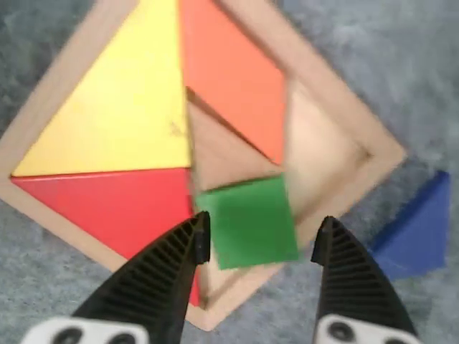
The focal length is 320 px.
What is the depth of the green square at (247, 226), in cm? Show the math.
Physical size: about 4.0 cm
Opposite edges: (238, 183), (256, 265)
Size in pixels = sqrt((256 - 238)^2 + (265 - 183)^2) = 84 px
Depth = focal length * physical size / size in pixels = 320 * 4.0 / 84 = 15.2 cm
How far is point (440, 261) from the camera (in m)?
0.16
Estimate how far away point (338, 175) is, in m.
0.14
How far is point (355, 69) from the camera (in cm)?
13.7
